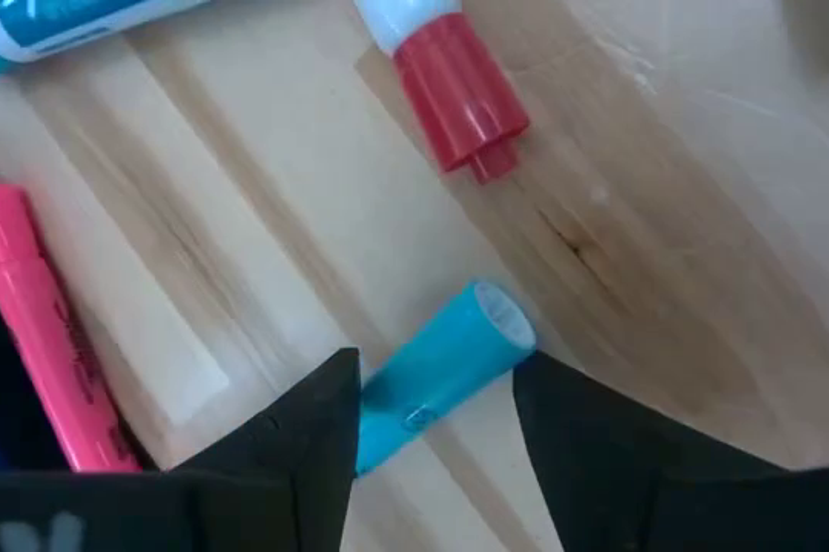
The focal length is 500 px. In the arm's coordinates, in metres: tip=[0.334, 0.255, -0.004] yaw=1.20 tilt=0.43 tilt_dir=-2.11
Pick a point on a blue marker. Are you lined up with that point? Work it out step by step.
Blue marker: pixel (475, 339)
Going straight down, the gripper lands at: (440, 364)
Gap right in the image ≈ 0.010 m
Gap up in the image ≈ 0.011 m
Image right, in the arm's axes = (cos(yaw), sin(yaw)) = (cos(1.20), sin(1.20)) = (0.362, 0.932)
Image up, in the arm's axes = (-sin(yaw), cos(yaw)) = (-0.932, 0.362)
Move = gap right · image right + gap up · image up = 0.010 · (0.362, 0.932) + 0.011 · (-0.932, 0.362) = (-0.007, 0.013) m
New position = tip + move = (0.334, 0.255) + (-0.007, 0.013) = (0.327, 0.268) m
Distance to move = √((-0.007)² + 0.013²) = 0.015 m
Lined up (within 0.02 m)? 0.015 < 0.02, so yes
